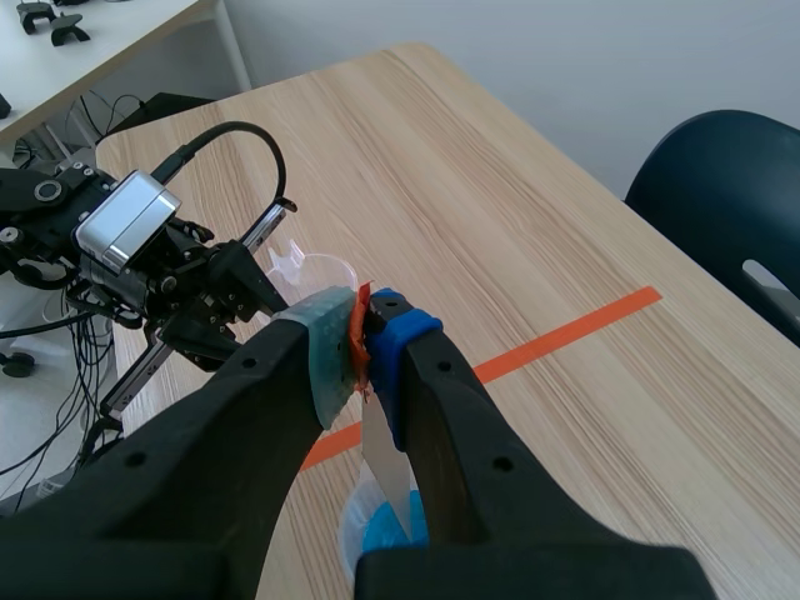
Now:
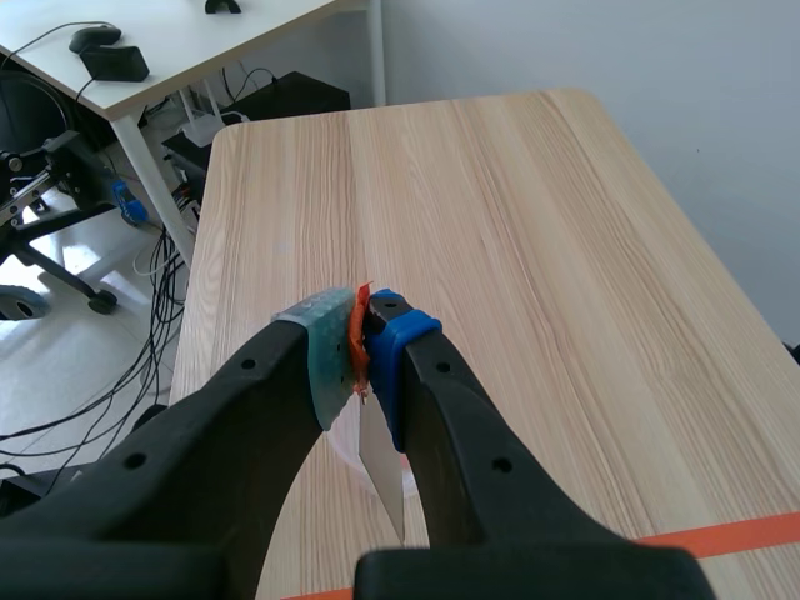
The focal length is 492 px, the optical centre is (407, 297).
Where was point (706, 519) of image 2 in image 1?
[572, 317]
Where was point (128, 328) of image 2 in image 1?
[53, 382]
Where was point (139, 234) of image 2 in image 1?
[39, 292]
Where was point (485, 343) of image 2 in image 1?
[380, 246]
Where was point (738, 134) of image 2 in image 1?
[556, 54]
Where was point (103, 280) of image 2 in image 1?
[13, 345]
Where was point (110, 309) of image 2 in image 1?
[29, 370]
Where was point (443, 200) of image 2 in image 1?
[320, 152]
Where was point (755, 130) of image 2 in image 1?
[568, 48]
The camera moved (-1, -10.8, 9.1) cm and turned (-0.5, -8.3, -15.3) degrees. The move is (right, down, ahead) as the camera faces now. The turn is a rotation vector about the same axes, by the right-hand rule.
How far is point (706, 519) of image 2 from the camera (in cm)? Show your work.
Match in image 1: (572, 317)
Lens distortion: small
Corrected for the turn = (572, 317) rotated by (0.5, 8.3, 15.3) degrees = (643, 369)
Disparity in y = 369 - 519 = -150 px
Pixels from centre = 369 - 297 = 72 px
Depth = (focal length * move down - pixels from centre * move ahead) / disparity = (492 * (-10.8) - 72 * 9.1) / (-150) = (-5313.6 - 655.2) / (-150) = -5968.8 / (-150) = 39.8 cm
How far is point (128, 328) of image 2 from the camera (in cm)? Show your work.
Match in image 1: (53, 382)
Lens distortion: small
Corrected for the turn = (53, 382) rotated by (0.5, 8.3, 15.3) degrees = (143, 291)
Disparity in y = 291 - 328 = -37 px
Pixels from centre = 291 - 297 = -6 px
Depth = (focal length * move down - pixels from centre * move ahead) / disparity = (492 * (-10.8) - (-6) * 9.1) / (-37) = (-5313.6 - (-54.6)) / (-37) = -5259 / (-37) = 142.1 cm
